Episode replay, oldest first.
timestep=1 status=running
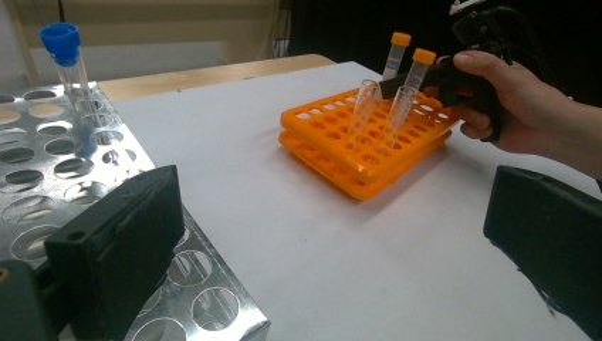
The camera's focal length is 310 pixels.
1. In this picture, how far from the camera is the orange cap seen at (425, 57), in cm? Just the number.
31
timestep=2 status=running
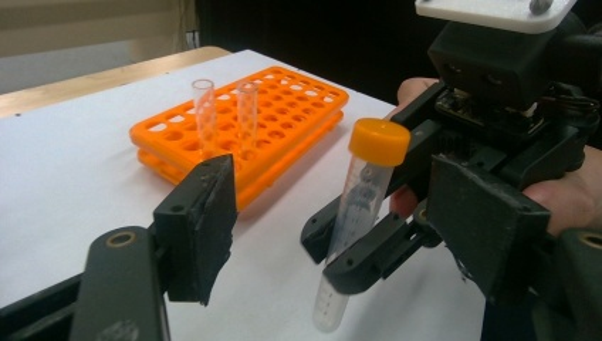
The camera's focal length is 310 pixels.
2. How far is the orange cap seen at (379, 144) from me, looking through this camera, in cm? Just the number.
11
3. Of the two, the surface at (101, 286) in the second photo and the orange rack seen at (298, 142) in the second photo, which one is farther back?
orange rack seen at (298, 142) in the second photo
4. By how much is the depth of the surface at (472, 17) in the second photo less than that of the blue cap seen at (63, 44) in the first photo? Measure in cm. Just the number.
7
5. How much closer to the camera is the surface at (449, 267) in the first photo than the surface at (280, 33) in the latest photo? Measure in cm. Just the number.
106
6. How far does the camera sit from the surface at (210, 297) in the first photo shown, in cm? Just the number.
13
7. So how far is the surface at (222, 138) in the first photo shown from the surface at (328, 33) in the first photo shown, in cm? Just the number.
130
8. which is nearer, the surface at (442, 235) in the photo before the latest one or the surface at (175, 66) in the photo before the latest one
surface at (442, 235) in the photo before the latest one
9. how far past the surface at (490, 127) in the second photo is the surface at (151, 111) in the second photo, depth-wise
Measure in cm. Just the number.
26
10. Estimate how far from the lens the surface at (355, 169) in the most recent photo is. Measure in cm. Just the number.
12
